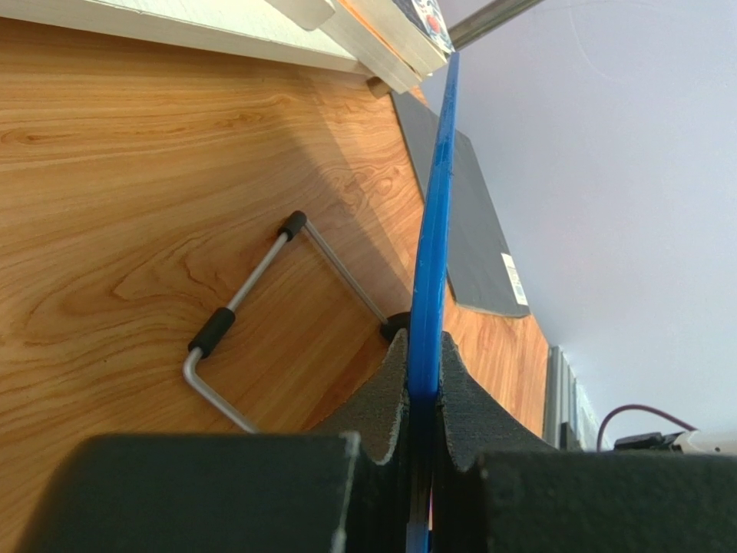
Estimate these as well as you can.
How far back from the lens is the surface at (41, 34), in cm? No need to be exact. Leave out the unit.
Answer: 23
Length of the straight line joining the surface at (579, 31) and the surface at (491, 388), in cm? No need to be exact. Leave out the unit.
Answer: 53
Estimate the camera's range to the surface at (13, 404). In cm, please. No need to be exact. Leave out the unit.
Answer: 17
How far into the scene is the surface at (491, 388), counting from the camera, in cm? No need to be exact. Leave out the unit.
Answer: 52
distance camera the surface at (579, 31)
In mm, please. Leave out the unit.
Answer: 684
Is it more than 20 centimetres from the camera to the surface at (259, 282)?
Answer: Yep.
